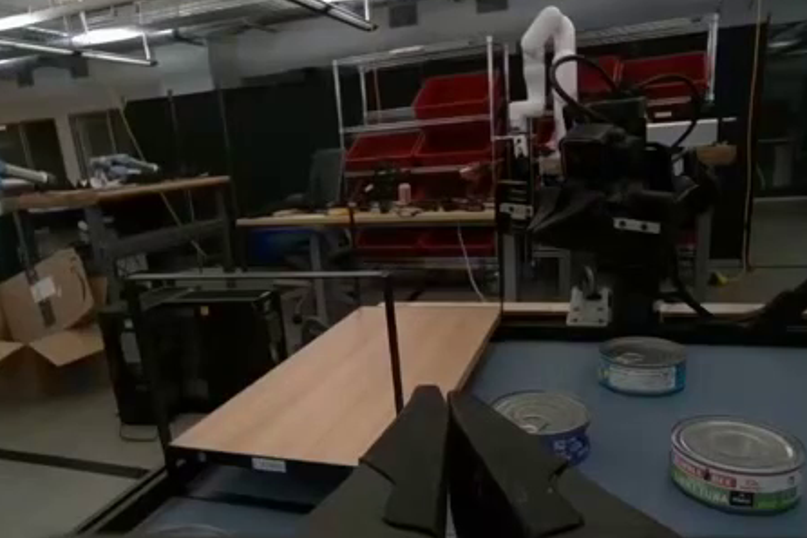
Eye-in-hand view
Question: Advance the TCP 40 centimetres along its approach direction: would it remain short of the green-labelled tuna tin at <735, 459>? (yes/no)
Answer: No

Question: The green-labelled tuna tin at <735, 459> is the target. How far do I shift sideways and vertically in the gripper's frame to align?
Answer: Right 8.4 inches, then down 6.5 inches

